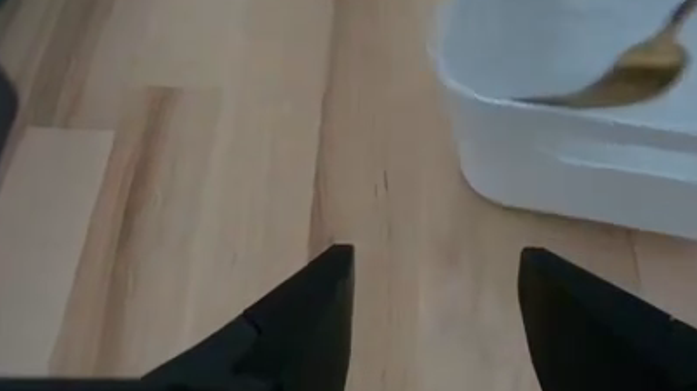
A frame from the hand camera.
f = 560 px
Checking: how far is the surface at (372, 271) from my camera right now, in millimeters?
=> 235 mm
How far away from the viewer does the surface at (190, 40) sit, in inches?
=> 11.4 in
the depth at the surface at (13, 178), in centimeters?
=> 25.8 cm
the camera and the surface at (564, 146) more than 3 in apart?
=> yes
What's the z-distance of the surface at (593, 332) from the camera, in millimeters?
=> 74 mm
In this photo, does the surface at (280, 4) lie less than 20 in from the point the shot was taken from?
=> yes
